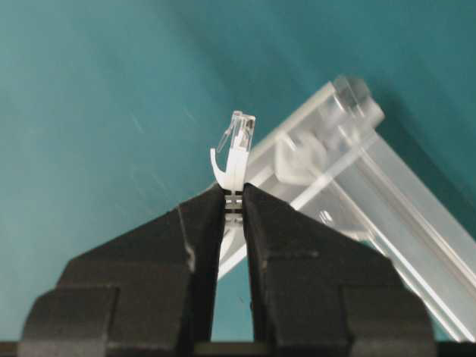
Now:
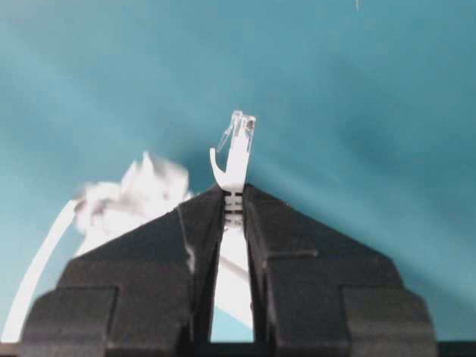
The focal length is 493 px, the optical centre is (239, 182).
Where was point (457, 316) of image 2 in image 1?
out of view
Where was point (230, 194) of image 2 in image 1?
moved
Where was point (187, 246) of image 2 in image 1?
on the gripper
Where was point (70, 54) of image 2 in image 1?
out of view
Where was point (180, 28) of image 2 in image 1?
out of view
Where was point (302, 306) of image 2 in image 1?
on the gripper
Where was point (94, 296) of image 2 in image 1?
on the gripper
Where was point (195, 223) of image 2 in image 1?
on the gripper
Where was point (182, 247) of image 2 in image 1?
on the gripper
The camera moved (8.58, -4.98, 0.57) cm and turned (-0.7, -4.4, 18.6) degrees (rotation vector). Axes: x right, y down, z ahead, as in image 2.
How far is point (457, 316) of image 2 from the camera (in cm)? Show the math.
Match in image 1: out of view, so can't triangulate
Depth ≈ 21.1 cm
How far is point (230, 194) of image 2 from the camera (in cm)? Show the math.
Match in image 1: it moved, so can't triangulate
Depth ≈ 15.8 cm
